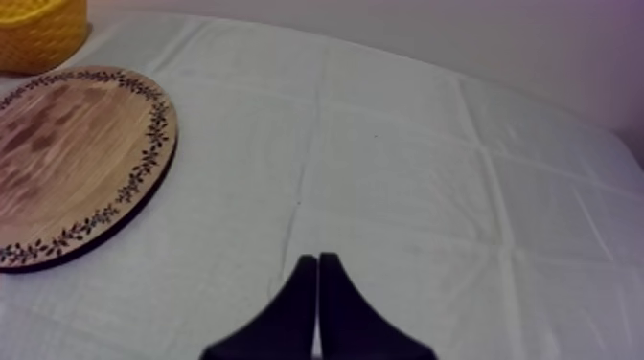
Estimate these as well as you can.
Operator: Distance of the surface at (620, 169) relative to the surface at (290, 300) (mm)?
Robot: approximately 716mm
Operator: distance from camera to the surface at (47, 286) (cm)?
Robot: approximately 22.3cm
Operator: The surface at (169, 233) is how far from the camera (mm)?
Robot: approximately 288mm
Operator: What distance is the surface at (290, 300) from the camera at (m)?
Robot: approximately 0.086m
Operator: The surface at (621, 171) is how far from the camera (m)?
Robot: approximately 0.541m
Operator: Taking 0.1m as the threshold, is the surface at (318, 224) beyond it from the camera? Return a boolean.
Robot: true
